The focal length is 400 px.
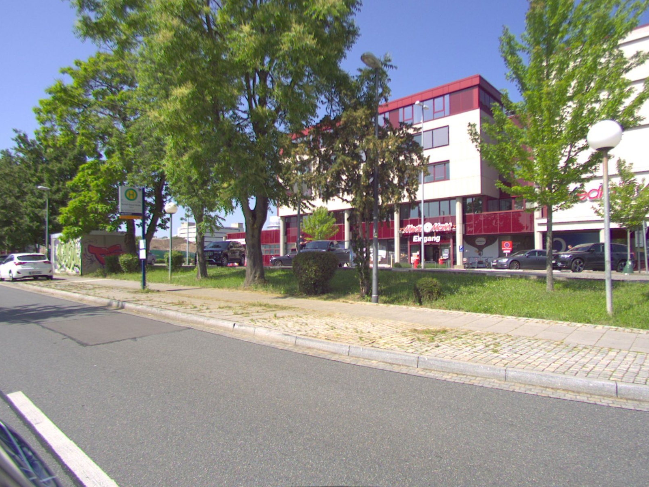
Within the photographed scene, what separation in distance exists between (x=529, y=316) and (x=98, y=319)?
9109mm

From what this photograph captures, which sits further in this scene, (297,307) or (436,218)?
(436,218)

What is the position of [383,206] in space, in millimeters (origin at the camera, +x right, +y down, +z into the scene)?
(1398, -843, 9551)

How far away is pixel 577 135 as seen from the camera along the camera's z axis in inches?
351

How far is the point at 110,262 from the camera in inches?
962

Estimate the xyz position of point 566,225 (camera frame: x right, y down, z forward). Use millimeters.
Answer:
(20618, -1470, 33934)

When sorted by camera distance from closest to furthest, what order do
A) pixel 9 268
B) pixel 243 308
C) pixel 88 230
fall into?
pixel 243 308
pixel 9 268
pixel 88 230

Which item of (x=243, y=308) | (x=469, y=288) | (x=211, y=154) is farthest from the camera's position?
(x=211, y=154)

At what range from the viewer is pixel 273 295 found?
1231 centimetres

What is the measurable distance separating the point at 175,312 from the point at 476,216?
36637 mm

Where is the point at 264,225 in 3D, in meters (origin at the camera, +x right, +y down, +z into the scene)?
(-2.14, -0.64, 14.60)

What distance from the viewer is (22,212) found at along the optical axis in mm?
33560

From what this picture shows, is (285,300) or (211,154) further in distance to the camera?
(211,154)

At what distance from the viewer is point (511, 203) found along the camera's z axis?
44998 mm

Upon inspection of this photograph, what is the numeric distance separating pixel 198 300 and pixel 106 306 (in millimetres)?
2451

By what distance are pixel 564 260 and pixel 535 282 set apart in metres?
13.7

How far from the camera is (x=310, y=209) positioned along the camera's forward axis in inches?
653

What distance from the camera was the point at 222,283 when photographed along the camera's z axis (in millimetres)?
16190

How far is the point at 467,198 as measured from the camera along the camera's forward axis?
134 feet

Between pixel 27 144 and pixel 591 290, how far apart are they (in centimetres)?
4266

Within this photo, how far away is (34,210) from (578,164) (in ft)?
125

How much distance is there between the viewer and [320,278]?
11.5 m

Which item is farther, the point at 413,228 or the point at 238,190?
the point at 413,228
